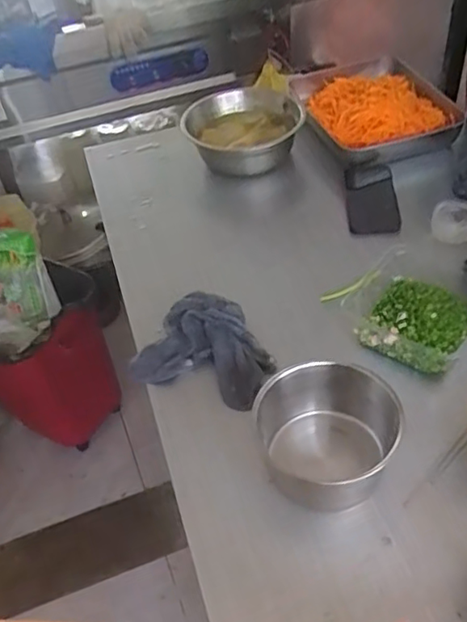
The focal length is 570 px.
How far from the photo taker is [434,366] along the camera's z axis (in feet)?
2.332

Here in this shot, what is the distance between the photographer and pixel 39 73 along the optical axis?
5.089 ft

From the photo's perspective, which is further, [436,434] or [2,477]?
[2,477]

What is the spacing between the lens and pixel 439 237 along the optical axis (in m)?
0.877

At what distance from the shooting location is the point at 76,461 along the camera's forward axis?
1544mm

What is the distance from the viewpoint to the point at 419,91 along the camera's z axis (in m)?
1.115

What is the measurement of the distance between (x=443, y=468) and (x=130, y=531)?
1020 mm

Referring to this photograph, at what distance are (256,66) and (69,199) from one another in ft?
2.609

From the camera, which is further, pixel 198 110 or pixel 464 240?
pixel 198 110

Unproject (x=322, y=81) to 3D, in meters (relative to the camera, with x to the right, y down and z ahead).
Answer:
(0.181, -0.447, 1.234)

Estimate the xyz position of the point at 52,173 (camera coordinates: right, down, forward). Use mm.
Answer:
(-596, -437, 2022)

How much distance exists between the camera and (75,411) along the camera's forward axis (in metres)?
1.502

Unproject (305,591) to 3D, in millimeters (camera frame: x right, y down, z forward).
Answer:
(72, 278, 527)

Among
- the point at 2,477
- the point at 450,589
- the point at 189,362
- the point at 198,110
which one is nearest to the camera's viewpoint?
the point at 450,589

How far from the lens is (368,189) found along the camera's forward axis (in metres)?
1.032

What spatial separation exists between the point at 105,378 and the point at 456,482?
99.7cm

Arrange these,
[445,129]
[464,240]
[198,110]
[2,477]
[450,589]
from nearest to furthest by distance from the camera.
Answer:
1. [450,589]
2. [464,240]
3. [445,129]
4. [198,110]
5. [2,477]

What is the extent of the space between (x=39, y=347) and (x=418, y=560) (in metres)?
0.999

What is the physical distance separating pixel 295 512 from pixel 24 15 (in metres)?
1.471

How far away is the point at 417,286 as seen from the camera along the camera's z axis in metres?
0.775

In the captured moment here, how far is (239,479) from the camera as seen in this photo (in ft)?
2.080

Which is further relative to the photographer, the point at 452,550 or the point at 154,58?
the point at 154,58

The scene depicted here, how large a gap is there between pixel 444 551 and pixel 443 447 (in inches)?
5.27
